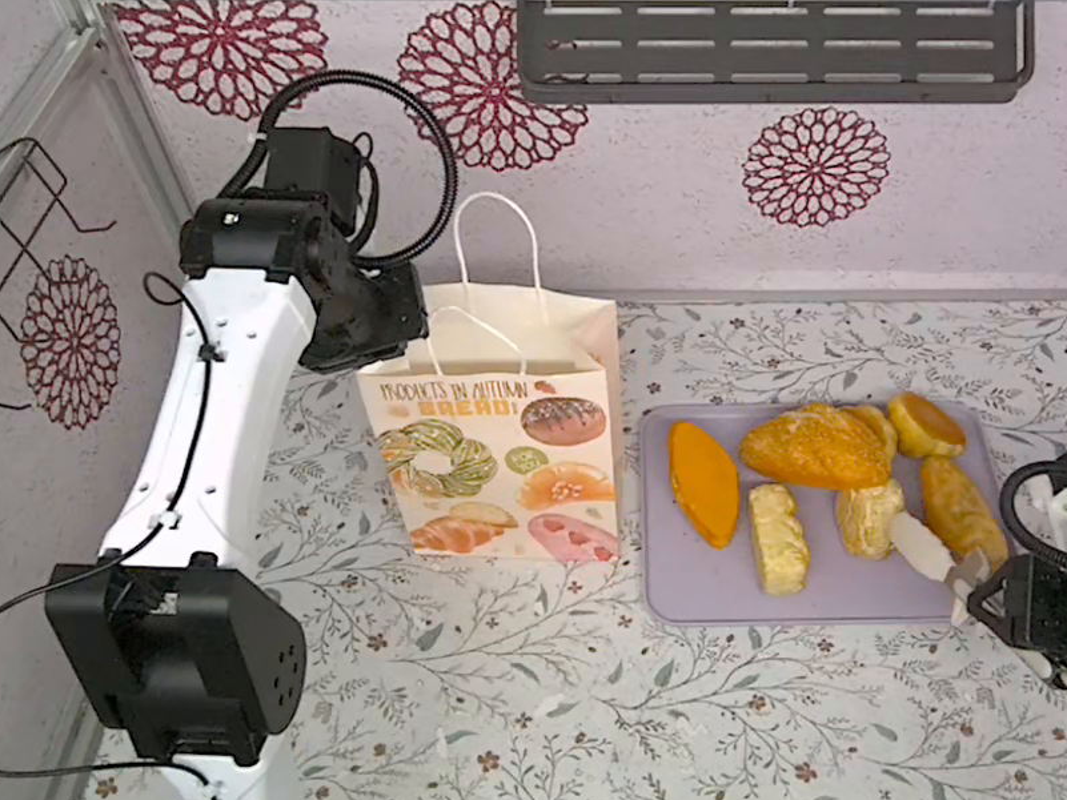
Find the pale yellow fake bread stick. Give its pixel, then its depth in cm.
(783, 538), 95.8 cm
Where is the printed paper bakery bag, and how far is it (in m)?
(501, 441), 0.872 m
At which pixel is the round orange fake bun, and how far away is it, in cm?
(923, 431), 103.9 cm
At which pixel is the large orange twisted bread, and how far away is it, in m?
(822, 445), 0.975 m
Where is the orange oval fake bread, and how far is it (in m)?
(706, 482), 1.018 m
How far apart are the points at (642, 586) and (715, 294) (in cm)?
44.1
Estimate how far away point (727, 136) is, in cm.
111.5
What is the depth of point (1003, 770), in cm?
87.2
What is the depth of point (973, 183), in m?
1.166
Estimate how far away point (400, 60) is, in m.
1.033
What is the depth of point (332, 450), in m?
1.096
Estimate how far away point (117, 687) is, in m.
0.506
